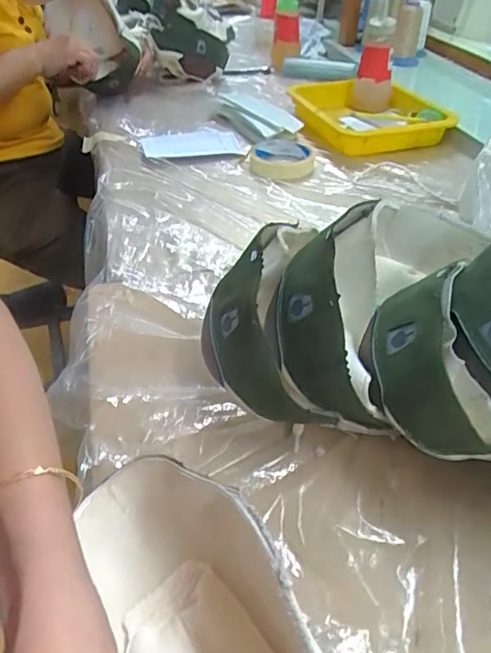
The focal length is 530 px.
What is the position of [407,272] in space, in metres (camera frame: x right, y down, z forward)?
(0.120, -0.040, 0.389)

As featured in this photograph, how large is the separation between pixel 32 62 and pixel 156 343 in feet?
2.133

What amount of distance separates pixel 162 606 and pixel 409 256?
28.0 cm

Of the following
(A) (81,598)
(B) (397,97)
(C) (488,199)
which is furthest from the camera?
(B) (397,97)

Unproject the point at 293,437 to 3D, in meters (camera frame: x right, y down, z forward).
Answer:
(0.034, 0.079, 0.375)

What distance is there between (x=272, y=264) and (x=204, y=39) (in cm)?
72.3

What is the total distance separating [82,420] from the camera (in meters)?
0.390

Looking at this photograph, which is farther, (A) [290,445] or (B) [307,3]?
(B) [307,3]

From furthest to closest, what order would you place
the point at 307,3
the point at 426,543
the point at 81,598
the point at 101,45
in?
1. the point at 307,3
2. the point at 101,45
3. the point at 426,543
4. the point at 81,598

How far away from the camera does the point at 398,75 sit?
93.9 cm

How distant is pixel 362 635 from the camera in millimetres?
281

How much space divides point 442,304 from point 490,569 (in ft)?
0.515

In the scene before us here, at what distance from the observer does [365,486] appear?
34.9 cm

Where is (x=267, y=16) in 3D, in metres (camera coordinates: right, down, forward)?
(0.045, -0.637, 1.076)

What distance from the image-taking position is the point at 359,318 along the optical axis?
0.373m

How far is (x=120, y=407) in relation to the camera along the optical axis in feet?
1.242

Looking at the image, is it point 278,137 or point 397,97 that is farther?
point 397,97

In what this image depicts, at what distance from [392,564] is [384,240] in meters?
0.212

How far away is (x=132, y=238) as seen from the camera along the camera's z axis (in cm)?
56.7

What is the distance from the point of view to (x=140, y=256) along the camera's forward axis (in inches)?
21.72

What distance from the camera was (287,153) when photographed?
706 mm

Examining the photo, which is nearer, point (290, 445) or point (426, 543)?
point (426, 543)

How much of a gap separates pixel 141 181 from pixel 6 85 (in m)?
0.391
